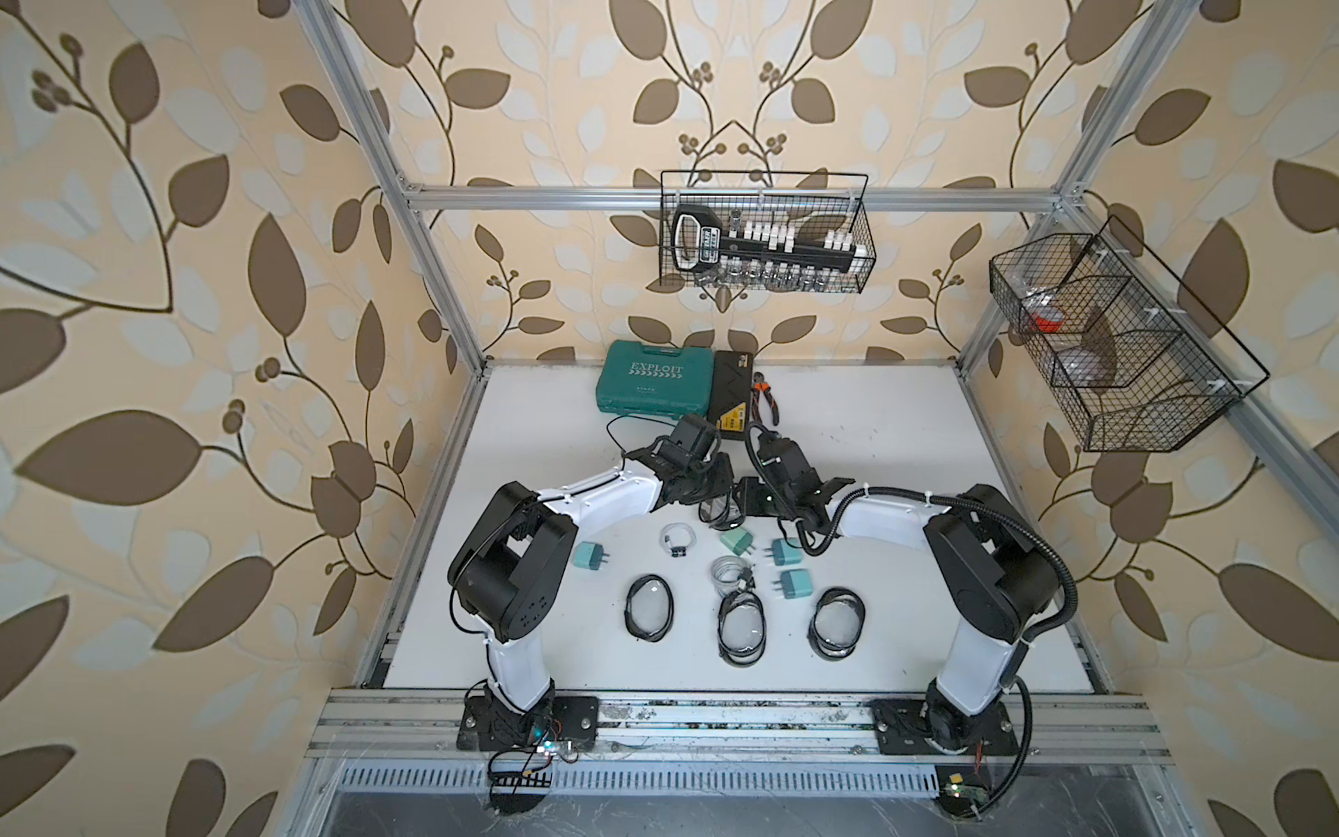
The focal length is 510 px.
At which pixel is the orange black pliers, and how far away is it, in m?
(759, 386), 1.173 m
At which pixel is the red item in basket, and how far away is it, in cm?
(1040, 323), 82.7 cm
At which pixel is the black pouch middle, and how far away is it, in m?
(743, 611), 0.862 m
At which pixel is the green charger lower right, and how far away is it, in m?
(796, 584), 0.875 m
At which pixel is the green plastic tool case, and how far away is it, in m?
(634, 376), 1.142 m
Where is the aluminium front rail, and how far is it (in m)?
(741, 723), 0.769 m
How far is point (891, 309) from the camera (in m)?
1.131
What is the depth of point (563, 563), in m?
0.499
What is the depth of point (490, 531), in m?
0.506
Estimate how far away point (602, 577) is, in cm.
90.6
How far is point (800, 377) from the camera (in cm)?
120.6
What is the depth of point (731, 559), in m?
0.920
